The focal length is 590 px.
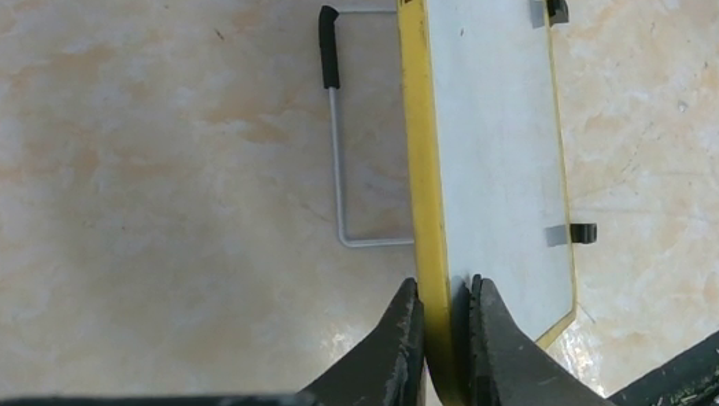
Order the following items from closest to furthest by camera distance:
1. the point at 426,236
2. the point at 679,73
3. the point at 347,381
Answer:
the point at 347,381 → the point at 426,236 → the point at 679,73

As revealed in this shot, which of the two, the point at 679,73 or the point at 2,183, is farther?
the point at 679,73

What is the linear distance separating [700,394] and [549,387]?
39.7 cm

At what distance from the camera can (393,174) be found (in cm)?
38.8

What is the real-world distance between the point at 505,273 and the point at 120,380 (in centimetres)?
26.4

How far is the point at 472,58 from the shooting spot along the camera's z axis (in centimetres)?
16.8

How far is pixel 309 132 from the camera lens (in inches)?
15.17

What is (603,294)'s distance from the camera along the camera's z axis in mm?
393

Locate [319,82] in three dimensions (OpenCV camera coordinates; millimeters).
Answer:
(-24, -77, 391)

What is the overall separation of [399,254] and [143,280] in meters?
0.151

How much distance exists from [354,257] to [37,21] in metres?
0.229

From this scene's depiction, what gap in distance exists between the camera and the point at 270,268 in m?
0.370

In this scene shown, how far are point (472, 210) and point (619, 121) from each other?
315 mm

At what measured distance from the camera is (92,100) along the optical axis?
372 millimetres

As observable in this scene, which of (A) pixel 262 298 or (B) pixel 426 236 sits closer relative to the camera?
(B) pixel 426 236

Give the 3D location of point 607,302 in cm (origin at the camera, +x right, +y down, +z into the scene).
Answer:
(17.3, 7.0, 39.2)

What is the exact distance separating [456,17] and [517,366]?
101mm

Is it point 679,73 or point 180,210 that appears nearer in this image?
point 180,210

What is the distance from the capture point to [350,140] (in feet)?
1.273

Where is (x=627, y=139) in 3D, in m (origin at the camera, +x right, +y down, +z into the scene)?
(0.196, -0.047, 0.410)

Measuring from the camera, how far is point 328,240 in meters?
0.377

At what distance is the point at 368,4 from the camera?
40.3cm

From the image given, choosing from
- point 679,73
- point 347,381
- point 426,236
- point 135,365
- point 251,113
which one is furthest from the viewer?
point 679,73
